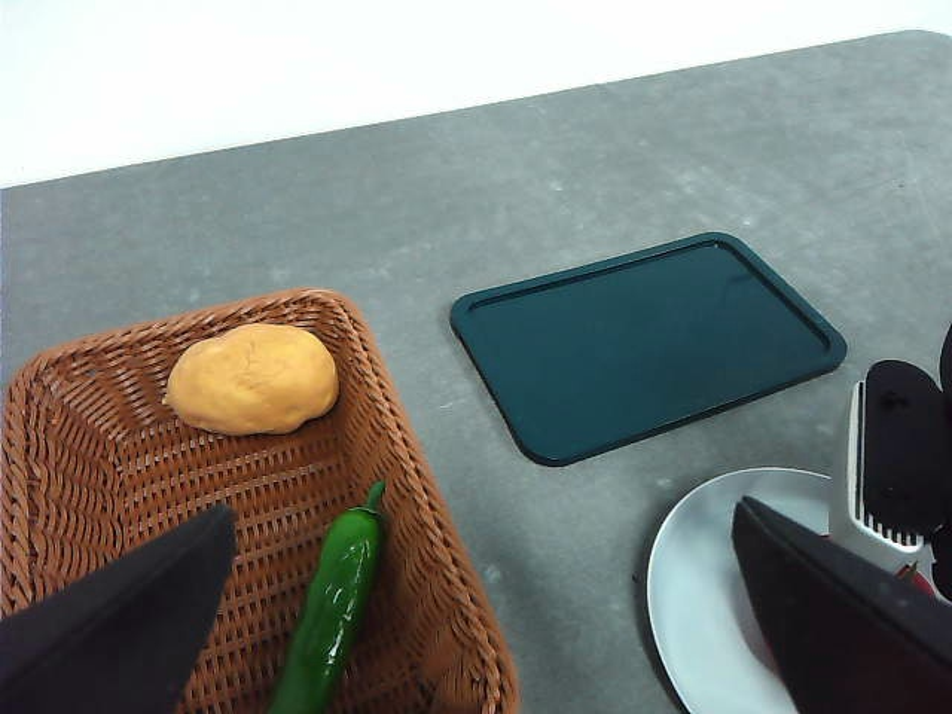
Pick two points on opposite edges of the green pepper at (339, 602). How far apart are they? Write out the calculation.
Actual size ≈ 2.9 cm
Opposite edges: (307, 591), (363, 610)
Size in pixels = √((363 - 307)² + (610 - 591)²) = 59 px
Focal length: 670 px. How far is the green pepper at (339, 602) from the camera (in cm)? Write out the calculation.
Depth = focal length · actual size / size in pixels = 670 · 2.9 / 59 = 32.9 cm
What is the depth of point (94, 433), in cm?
40.9
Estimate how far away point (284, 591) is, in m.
0.362
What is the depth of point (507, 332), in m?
0.514
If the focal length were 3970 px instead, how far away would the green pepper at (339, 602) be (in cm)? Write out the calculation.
Depth = focal length · actual size / size in pixels = 3970 · 2.9 / 59 = 195.1 cm
